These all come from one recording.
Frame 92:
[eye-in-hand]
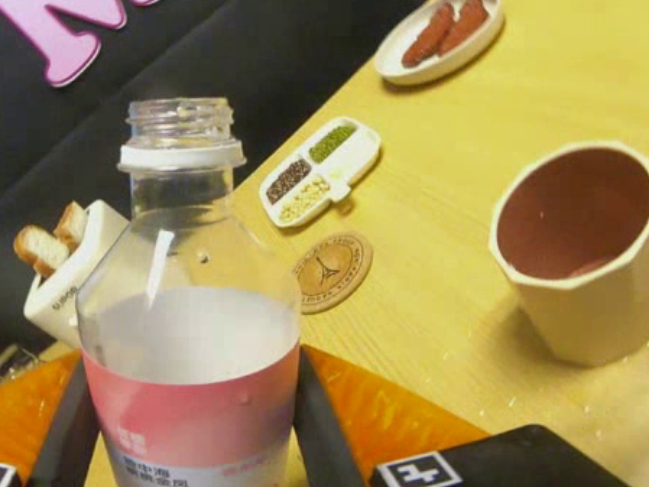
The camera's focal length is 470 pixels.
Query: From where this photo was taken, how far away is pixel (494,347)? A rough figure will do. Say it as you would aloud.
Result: three hundred eight millimetres
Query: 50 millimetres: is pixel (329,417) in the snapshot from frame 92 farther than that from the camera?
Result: yes
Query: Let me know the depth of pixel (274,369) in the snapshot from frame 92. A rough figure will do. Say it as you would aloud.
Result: one hundred eleven millimetres
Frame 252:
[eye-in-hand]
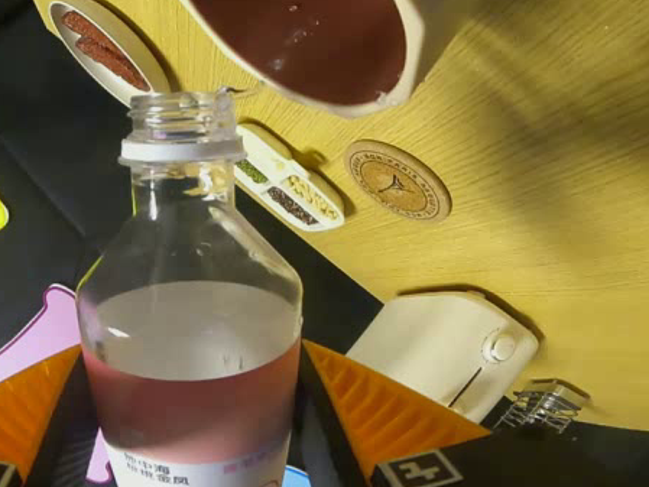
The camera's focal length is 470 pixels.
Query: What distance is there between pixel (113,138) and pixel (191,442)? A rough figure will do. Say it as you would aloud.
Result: seven hundred eighty-six millimetres
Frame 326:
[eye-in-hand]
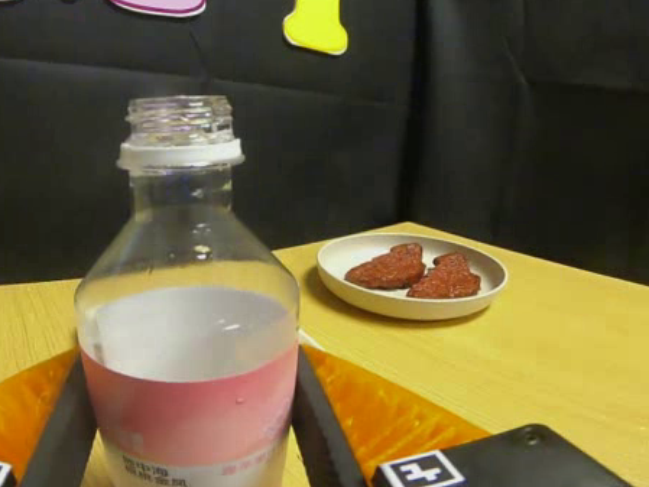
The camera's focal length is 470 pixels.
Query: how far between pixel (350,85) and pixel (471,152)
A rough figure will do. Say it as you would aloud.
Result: three hundred sixty-five millimetres
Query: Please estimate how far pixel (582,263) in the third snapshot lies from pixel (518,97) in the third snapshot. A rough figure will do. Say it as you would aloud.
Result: four hundred forty-one millimetres
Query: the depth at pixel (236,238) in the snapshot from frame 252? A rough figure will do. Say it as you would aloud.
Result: one hundred seventeen millimetres
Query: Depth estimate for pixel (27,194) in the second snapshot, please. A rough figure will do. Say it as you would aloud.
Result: seven hundred twenty-six millimetres
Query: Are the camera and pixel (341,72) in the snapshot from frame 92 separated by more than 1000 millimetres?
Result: no
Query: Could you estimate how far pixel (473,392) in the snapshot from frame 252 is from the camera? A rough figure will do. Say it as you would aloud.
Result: four hundred eleven millimetres
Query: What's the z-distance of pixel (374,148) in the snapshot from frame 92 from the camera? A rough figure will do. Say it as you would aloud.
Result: five hundred sixty-eight millimetres
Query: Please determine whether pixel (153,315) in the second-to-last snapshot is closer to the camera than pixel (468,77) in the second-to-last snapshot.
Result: yes
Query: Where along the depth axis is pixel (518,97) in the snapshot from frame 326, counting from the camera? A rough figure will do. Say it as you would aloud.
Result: nine hundred sixty millimetres
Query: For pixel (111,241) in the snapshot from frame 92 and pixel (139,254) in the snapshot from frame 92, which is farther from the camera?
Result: pixel (111,241) in the snapshot from frame 92
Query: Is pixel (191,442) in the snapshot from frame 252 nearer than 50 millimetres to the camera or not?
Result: no
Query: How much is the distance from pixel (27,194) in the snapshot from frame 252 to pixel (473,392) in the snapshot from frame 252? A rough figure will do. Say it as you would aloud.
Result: seven hundred eighty-two millimetres
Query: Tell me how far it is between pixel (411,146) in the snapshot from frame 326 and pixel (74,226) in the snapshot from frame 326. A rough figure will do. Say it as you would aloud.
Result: eight hundred three millimetres
